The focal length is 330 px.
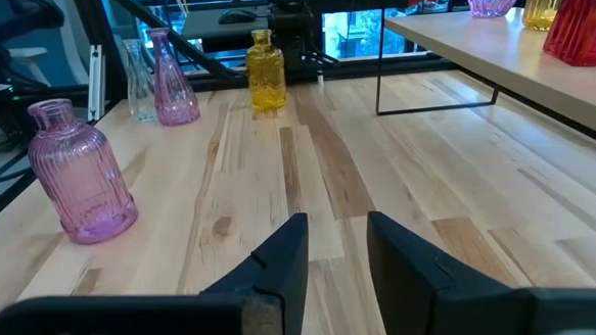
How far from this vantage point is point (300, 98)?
2.064ft

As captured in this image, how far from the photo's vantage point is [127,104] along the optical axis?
67.0cm

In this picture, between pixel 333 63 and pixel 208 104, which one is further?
pixel 333 63

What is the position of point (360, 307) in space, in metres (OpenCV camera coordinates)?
(0.045, 0.102, 0.238)

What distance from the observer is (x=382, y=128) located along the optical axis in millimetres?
495

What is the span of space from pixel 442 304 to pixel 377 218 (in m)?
0.04

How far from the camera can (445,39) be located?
1.037ft

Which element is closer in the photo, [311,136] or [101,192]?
[101,192]

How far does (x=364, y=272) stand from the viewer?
0.27 m

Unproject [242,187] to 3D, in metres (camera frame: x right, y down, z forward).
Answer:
(-0.063, 0.023, 0.384)

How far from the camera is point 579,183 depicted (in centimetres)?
34.6

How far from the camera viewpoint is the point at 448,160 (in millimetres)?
404

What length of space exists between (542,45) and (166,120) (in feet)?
1.67

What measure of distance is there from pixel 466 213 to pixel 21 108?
848 millimetres

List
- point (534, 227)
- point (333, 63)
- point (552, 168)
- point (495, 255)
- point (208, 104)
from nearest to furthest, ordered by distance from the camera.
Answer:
point (495, 255) → point (534, 227) → point (552, 168) → point (208, 104) → point (333, 63)

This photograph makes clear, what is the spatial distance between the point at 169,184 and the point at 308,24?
1.400 feet

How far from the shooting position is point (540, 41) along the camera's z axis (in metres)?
0.28

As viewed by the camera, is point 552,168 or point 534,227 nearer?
point 534,227

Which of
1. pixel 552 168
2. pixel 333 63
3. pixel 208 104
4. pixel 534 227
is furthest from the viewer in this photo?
pixel 333 63

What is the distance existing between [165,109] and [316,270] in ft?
1.32

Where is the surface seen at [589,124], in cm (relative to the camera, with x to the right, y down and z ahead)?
(15.1, -2.3, 16.7)

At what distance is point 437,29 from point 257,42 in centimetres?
29.6

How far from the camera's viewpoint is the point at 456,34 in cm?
33.7
